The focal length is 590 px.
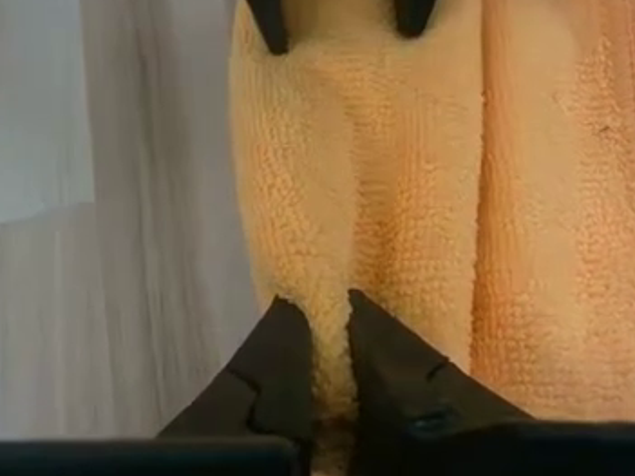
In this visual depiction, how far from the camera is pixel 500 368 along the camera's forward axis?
12.8cm

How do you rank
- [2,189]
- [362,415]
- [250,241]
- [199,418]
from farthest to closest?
[2,189] > [250,241] > [362,415] > [199,418]

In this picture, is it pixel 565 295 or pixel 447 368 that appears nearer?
pixel 447 368

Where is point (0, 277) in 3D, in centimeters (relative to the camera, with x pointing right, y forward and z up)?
(-8.5, 15.0, -1.1)

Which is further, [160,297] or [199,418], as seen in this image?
[160,297]

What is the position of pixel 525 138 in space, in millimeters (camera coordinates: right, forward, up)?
(48, 141, 23)

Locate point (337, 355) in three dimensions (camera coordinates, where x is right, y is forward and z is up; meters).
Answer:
(0.003, 0.093, -0.018)

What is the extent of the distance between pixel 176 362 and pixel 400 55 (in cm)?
9.1

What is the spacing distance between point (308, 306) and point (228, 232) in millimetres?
52

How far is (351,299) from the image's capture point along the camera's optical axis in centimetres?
10.3

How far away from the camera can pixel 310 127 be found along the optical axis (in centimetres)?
13.1

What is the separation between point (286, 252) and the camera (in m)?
0.115

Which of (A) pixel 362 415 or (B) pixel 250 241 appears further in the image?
(B) pixel 250 241

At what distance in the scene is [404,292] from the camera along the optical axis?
12.0 cm

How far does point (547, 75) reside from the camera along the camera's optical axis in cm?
14.7

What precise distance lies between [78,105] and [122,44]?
0.022 meters

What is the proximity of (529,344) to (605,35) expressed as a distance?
3.14 inches

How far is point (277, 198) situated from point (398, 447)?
2.49 inches

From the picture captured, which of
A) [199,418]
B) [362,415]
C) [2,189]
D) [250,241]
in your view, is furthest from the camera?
[2,189]

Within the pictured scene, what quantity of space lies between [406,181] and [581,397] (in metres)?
0.056

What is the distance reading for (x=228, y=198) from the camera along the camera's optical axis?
15.1 cm

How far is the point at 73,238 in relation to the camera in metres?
0.151

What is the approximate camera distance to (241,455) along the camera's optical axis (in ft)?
0.116
